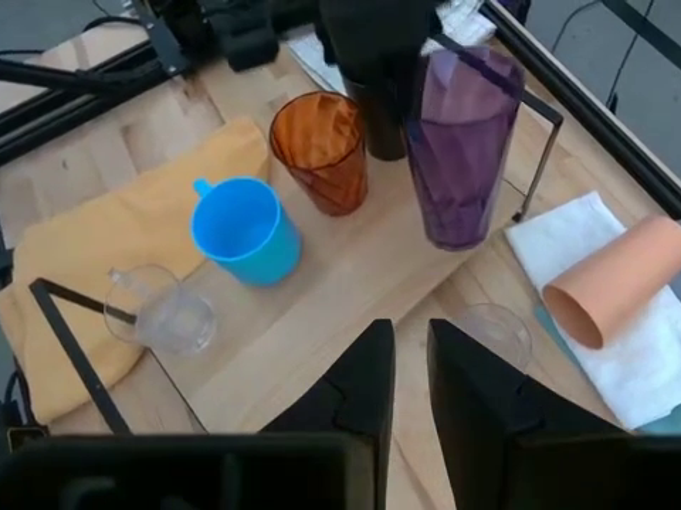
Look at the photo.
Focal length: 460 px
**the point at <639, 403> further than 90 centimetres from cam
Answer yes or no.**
No

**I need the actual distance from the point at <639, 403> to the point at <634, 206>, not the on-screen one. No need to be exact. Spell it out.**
Twenty-three centimetres

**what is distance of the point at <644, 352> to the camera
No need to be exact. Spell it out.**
Forty-two centimetres

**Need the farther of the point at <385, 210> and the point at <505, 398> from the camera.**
The point at <385, 210>

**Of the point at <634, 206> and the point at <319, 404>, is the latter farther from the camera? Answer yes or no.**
No

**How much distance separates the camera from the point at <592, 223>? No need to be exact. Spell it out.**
Fifty centimetres

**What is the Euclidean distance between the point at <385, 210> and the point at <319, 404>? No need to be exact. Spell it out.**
Forty-five centimetres

